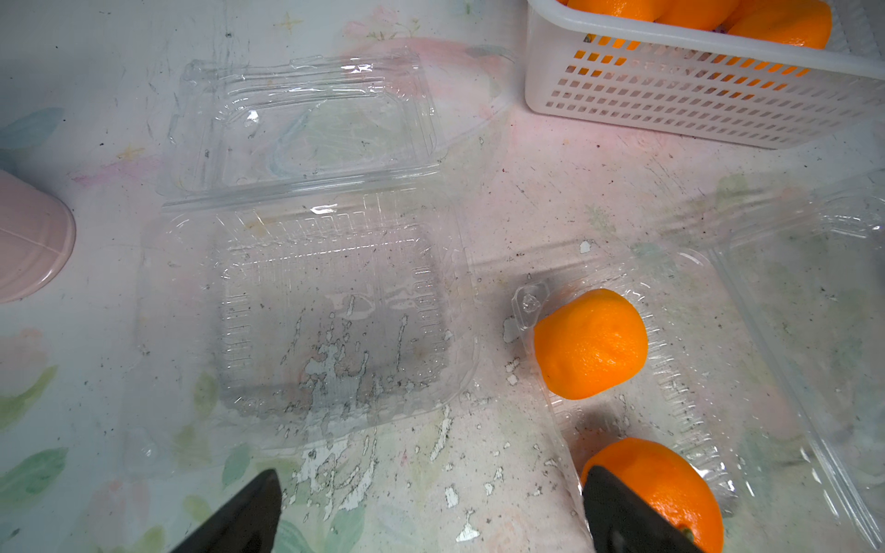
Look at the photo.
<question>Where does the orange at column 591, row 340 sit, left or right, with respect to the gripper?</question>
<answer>right</answer>
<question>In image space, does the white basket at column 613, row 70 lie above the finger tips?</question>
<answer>yes</answer>
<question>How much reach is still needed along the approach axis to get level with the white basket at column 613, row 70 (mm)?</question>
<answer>234 mm</answer>
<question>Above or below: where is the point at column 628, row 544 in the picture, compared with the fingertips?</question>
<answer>below</answer>
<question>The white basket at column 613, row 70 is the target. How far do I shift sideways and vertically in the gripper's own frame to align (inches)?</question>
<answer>5.7 in to the right, 5.0 in up</answer>
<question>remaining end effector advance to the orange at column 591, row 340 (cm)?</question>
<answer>9.4 cm</answer>
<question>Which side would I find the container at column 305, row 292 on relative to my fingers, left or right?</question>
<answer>left</answer>
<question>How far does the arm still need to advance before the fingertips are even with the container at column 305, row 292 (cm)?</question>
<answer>16.4 cm</answer>
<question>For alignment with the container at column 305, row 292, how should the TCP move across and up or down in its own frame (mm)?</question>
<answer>103 mm to the left, 25 mm down</answer>
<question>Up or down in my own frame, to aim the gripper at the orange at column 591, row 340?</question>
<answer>down</answer>
